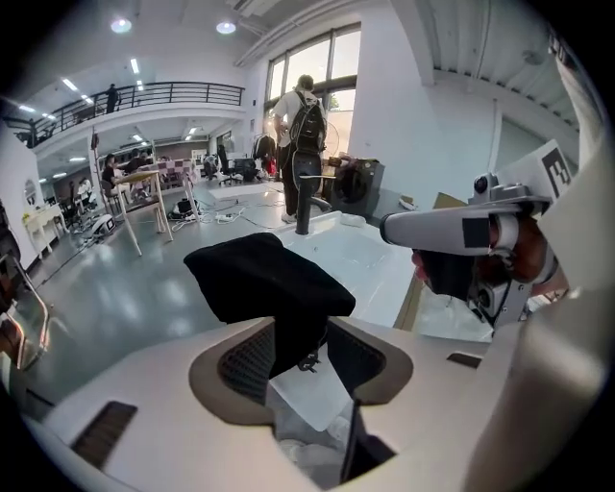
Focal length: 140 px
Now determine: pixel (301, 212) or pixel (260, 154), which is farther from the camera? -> Pixel (260, 154)
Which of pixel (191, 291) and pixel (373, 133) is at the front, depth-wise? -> Pixel (191, 291)
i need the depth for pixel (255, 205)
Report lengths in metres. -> 2.23 meters
